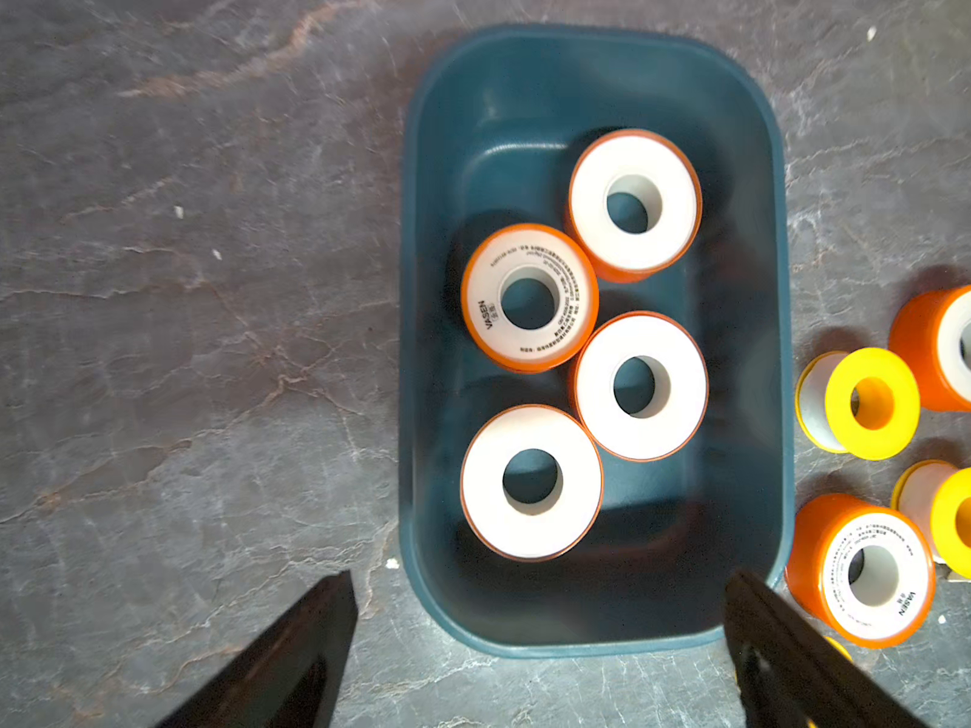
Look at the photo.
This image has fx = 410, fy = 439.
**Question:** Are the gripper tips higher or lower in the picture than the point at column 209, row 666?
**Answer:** higher

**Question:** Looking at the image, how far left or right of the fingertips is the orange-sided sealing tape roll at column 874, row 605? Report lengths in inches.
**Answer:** right 7.3 inches

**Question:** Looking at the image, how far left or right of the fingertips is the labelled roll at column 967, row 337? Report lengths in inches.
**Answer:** right 10.5 inches

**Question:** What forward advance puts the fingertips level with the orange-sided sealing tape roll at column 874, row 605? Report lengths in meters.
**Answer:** 0.081 meters

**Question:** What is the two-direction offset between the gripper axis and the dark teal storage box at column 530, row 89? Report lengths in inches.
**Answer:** left 0.1 inches, then up 4.3 inches

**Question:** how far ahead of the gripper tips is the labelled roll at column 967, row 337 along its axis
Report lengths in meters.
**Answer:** 0.170 meters

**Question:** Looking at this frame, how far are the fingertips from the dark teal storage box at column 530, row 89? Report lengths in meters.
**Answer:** 0.203 meters

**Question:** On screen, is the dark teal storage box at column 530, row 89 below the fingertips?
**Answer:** no

